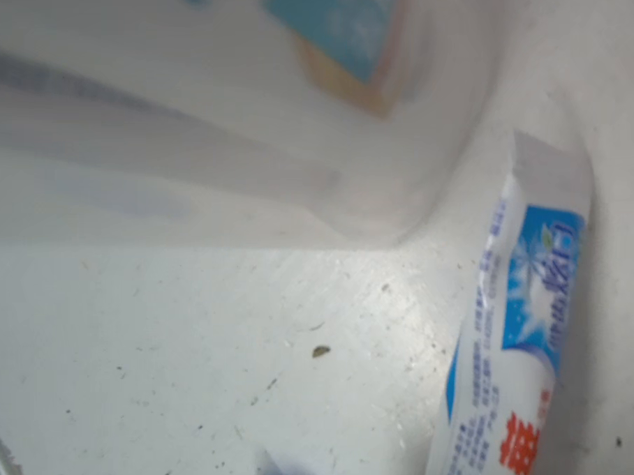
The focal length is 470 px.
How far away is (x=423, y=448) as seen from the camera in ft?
0.336

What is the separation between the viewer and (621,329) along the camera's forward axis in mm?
79

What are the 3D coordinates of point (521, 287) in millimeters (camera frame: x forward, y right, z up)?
(73, 34, -8)

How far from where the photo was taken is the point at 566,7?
8.9cm

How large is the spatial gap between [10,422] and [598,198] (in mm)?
192

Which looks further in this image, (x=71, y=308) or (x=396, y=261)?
(x=71, y=308)

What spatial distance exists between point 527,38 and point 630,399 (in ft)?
0.240

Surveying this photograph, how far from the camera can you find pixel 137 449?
154 millimetres

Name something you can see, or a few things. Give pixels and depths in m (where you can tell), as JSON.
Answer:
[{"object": "table", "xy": [200, 376], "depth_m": 0.141}, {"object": "clear tub", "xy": [130, 125]}, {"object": "toothpaste tube", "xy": [521, 355], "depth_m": 0.071}]

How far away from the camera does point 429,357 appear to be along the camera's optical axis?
103mm

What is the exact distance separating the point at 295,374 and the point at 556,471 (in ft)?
0.218

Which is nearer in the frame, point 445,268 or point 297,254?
point 445,268

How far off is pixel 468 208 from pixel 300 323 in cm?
5.1

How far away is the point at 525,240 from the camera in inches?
2.90

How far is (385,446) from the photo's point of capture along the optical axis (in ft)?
0.355

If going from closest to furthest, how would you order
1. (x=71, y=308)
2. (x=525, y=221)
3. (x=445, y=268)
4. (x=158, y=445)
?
(x=525, y=221)
(x=445, y=268)
(x=158, y=445)
(x=71, y=308)

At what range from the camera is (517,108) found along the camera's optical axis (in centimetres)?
9.3

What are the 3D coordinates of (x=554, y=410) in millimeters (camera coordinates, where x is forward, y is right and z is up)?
(86, 48, -34)
